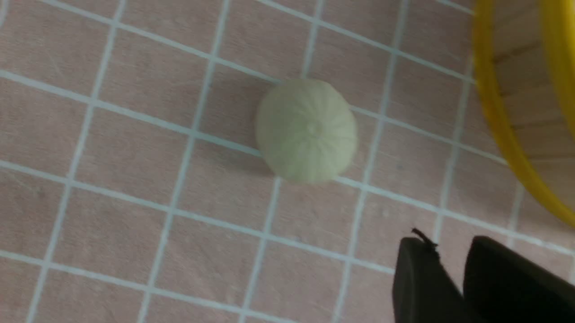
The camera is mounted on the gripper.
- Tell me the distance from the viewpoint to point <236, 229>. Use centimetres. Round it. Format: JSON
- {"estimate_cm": 22}
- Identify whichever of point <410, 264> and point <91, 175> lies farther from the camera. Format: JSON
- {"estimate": "point <91, 175>"}
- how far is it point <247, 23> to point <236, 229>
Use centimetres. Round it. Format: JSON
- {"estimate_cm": 11}
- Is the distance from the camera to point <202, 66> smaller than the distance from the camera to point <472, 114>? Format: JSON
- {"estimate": true}
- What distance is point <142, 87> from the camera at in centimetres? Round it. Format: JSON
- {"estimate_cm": 21}
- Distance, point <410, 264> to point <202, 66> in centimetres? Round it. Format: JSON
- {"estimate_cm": 16}
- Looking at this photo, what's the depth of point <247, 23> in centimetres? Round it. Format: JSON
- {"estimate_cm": 23}
